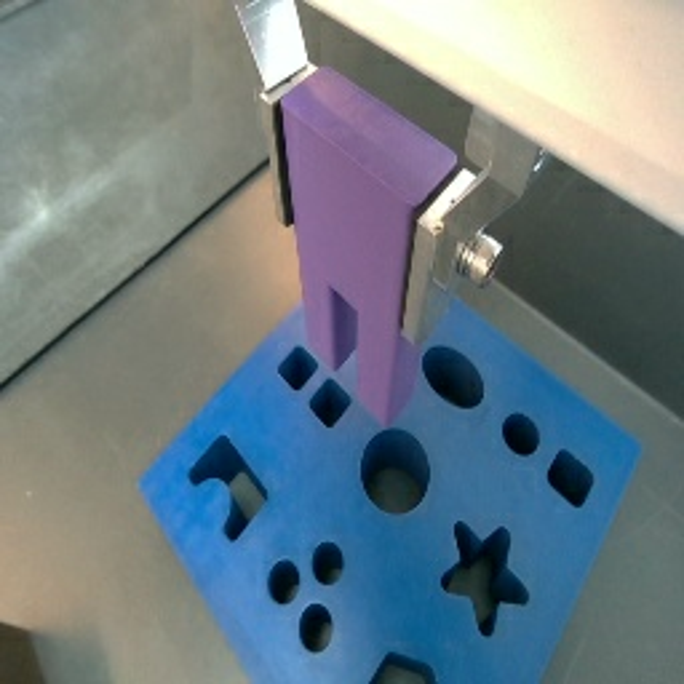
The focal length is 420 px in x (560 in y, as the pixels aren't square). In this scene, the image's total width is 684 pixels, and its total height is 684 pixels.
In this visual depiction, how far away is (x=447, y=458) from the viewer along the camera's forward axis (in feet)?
0.849

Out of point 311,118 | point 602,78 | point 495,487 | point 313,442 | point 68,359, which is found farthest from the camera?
point 68,359

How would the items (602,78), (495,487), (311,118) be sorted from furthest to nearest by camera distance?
(495,487) > (311,118) > (602,78)

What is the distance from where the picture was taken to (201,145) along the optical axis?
0.450 m

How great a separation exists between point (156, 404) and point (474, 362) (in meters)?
0.258

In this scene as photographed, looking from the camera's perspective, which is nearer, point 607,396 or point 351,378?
point 351,378

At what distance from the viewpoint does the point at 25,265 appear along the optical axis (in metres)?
0.380

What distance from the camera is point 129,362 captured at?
374mm

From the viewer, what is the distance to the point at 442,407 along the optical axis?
0.274 m

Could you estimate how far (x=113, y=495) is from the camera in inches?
12.60

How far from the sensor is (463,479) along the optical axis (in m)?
0.252

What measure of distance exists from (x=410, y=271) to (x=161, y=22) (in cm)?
44.4

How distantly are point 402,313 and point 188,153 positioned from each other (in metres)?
0.386

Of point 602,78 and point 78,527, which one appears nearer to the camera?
point 602,78

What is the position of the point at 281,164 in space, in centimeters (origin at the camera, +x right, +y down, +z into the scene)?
(-1.8, -4.5, 14.0)

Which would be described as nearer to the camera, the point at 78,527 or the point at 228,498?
the point at 228,498

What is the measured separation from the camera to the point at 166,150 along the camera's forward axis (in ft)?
1.427

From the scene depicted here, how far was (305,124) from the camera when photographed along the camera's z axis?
12.1 cm

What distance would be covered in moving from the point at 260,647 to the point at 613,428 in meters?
0.232

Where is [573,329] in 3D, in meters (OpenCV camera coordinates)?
(0.197, -0.007, 0.342)

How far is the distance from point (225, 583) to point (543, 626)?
17.2 centimetres

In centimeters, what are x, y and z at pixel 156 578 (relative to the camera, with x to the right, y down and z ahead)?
(-12.5, 12.5, 29.0)
